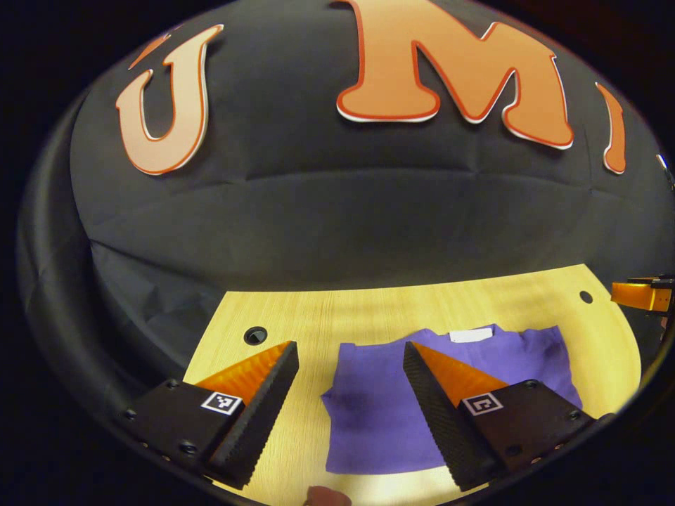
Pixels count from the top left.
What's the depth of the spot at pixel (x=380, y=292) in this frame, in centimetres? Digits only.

45.7

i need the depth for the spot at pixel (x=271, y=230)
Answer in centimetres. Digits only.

37.2

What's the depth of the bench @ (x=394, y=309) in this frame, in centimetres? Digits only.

41.6

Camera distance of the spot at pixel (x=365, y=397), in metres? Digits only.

0.287

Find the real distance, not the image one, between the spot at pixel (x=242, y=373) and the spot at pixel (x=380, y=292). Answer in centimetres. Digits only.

38.6

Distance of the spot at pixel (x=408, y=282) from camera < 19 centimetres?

Nope

